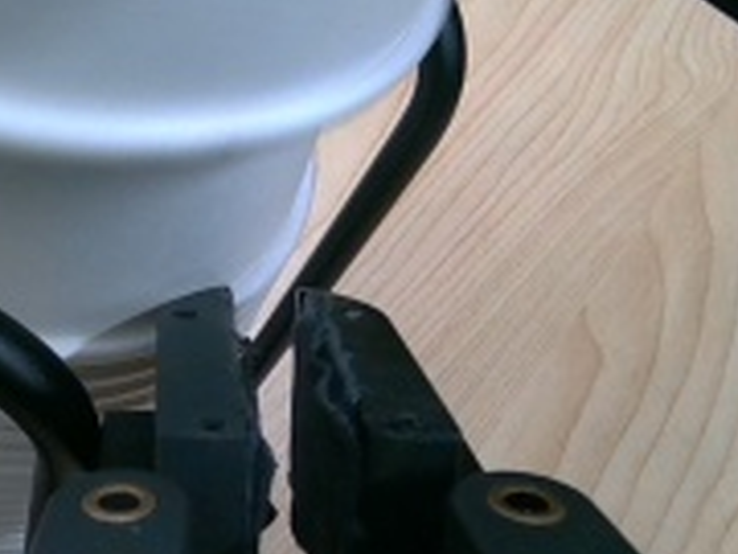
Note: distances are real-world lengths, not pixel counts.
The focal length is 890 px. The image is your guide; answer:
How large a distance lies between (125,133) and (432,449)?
0.037 m

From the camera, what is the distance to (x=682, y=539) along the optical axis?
25.4 cm

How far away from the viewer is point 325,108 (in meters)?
0.086

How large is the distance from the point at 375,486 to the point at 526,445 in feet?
0.601

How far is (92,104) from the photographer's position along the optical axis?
0.243 ft

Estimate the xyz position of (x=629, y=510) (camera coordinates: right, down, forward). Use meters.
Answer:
(0.068, 0.063, 0.252)

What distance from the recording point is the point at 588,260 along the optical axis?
0.304 metres

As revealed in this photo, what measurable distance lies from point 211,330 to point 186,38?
3.0 centimetres

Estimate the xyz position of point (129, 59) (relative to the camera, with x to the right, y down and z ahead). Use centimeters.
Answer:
(-2.0, -1.8, 7.2)

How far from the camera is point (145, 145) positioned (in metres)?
0.077

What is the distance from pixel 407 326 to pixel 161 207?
0.572 ft

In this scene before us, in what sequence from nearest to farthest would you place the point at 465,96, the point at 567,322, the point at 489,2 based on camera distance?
the point at 567,322
the point at 465,96
the point at 489,2

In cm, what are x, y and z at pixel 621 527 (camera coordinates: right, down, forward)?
(6.5, 6.6, 24.8)

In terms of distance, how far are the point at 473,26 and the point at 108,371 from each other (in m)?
0.287

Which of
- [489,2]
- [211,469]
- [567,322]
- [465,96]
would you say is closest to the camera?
[211,469]

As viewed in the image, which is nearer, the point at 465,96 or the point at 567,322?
the point at 567,322

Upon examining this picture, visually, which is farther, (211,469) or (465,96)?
(465,96)

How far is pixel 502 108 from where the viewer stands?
0.333 meters

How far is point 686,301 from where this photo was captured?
1.017 ft

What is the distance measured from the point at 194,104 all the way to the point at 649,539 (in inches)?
8.28

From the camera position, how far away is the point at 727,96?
0.391 meters

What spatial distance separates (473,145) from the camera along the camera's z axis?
0.315 metres
